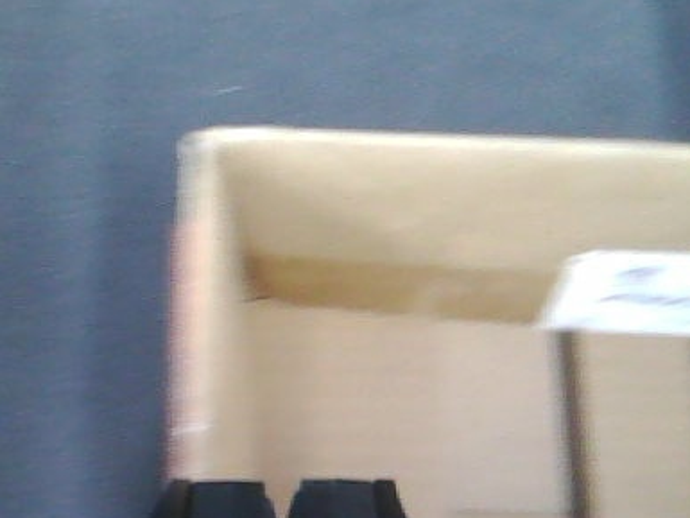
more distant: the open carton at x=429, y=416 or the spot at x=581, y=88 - The spot at x=581, y=88.
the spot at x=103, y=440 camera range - 293 mm.
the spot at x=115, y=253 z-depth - 315 mm.
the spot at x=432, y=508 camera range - 287 mm.
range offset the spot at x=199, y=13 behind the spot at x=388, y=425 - 60 mm.
